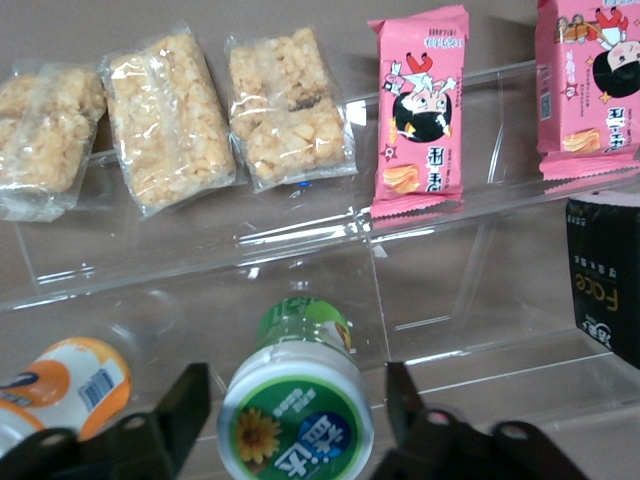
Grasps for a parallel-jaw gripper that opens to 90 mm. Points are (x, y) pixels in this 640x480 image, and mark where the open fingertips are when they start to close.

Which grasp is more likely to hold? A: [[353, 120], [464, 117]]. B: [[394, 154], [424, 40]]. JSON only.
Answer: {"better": "A", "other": "too_narrow"}

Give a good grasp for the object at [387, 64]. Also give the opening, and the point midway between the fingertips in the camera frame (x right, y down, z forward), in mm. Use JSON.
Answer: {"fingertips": [[348, 119], [468, 148]], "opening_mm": 81, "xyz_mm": [55, -69, 250]}

